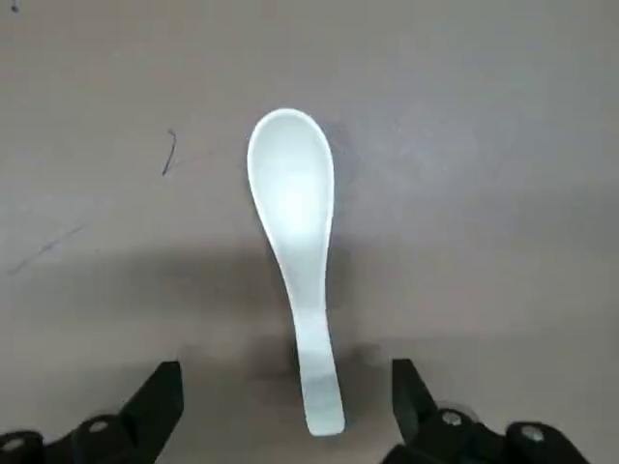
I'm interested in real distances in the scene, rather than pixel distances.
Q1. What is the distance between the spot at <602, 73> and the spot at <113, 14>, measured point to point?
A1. distance from the spot at <602, 73> to the spot at <113, 14> is roughly 0.221 metres

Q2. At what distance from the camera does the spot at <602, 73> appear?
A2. From the lens, the spot at <602, 73> is about 0.166 metres away.

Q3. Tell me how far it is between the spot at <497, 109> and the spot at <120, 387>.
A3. The spot at <120, 387> lies at a distance from the spot at <497, 109> of about 0.218 metres.

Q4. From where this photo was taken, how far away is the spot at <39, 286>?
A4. Along the camera's viewing axis, the spot at <39, 286> is 0.176 metres out.

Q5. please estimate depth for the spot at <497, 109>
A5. The distance from the camera to the spot at <497, 109> is 0.168 metres.

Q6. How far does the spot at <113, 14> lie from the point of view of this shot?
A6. From the viewpoint of this photo, the spot at <113, 14> is 0.169 metres away.

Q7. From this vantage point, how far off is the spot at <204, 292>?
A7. From the viewpoint of this photo, the spot at <204, 292> is 0.174 metres away.

